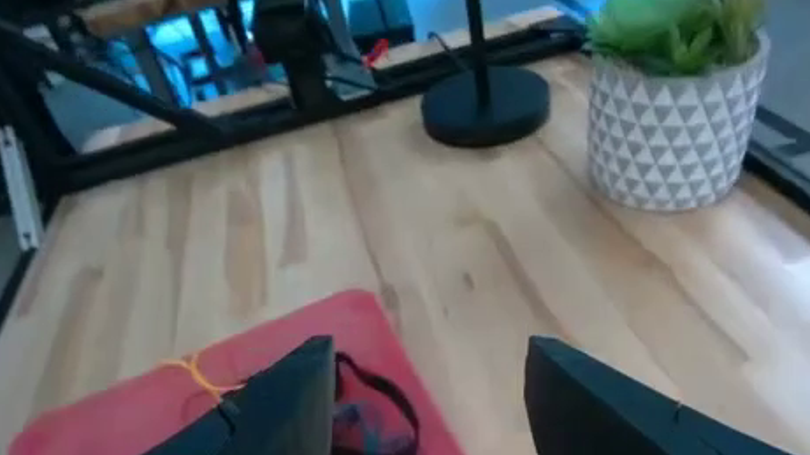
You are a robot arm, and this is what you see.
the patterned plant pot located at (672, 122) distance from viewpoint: 436mm.
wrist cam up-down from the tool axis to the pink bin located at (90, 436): 184mm down.
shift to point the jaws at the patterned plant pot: 209mm right and 8mm up.
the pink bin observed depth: 383mm.
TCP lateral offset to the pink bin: 210mm left.
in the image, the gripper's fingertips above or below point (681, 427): Above.
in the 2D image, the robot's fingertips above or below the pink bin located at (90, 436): Above.
